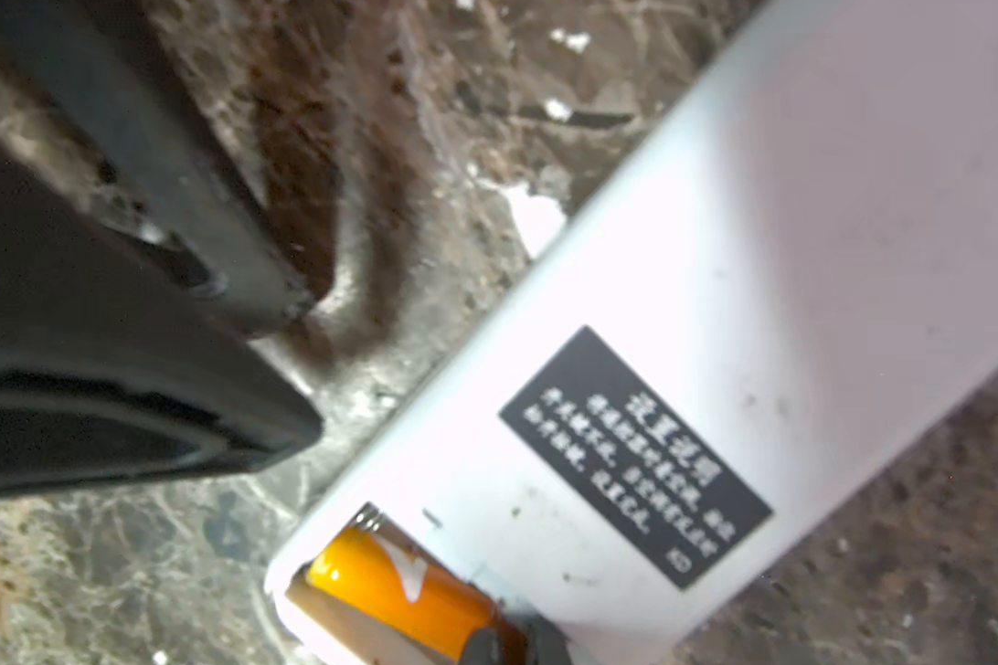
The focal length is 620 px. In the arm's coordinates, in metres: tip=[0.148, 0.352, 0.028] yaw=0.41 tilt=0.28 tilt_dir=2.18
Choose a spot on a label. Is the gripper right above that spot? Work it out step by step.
Label: pixel (592, 419)
Spot straight below the gripper: (507, 592)
Error right in the picture ~ 0.012 m
Error up in the picture ~ 0.038 m
Picture right, in the arm's axes = (cos(yaw), sin(yaw)) = (cos(0.41), sin(0.41)) = (0.917, 0.399)
Picture up, in the arm's axes = (-sin(yaw), cos(yaw)) = (-0.399, 0.917)
Move = error right * picture right + error up * picture up = 0.012 * (0.917, 0.399) + 0.038 * (-0.399, 0.917) = (-0.004, 0.040) m
Target = tip + move = (0.148, 0.352) + (-0.004, 0.040) = (0.144, 0.392) m
Length of the move = sqrt((-0.004)**2 + 0.040**2) = 0.040 m
Lined up (within 0.02 m)? 0.040 >= 0.02, so no
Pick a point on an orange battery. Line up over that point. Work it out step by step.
Orange battery: pixel (391, 583)
Spot straight below the gripper: (507, 592)
Error right in the picture ~ -0.017 m
Error up in the picture ~ 0.014 m
Picture right, in the arm's axes = (cos(yaw), sin(yaw)) = (cos(0.41), sin(0.41)) = (0.917, 0.399)
Picture up, in the arm's axes = (-sin(yaw), cos(yaw)) = (-0.399, 0.917)
Move = error right * picture right + error up * picture up = -0.017 * (0.917, 0.399) + 0.014 * (-0.399, 0.917) = (-0.021, 0.006) m
Target = tip + move = (0.148, 0.352) + (-0.021, 0.006) = (0.127, 0.358) m
Length of the move = sqrt((-0.021)**2 + 0.006**2) = 0.022 m
Lined up to begin with (within 0.02 m)? 0.022 >= 0.02, so no
